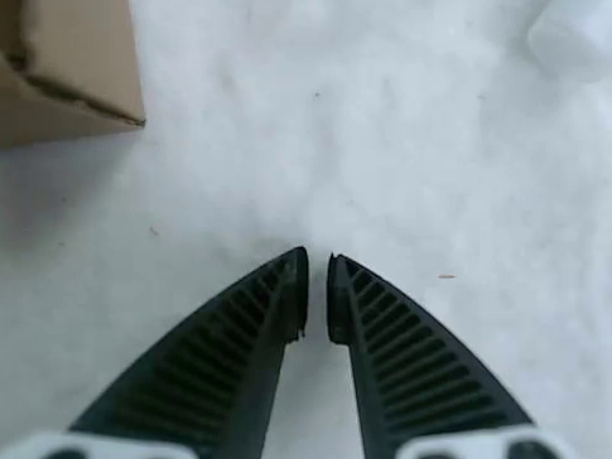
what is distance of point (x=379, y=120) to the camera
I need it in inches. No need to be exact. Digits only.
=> 7
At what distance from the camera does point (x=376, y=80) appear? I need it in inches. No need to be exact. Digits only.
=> 7
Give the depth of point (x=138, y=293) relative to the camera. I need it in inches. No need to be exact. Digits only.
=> 7
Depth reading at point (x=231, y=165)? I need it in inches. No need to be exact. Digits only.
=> 7
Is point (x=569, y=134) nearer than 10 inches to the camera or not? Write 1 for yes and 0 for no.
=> 1
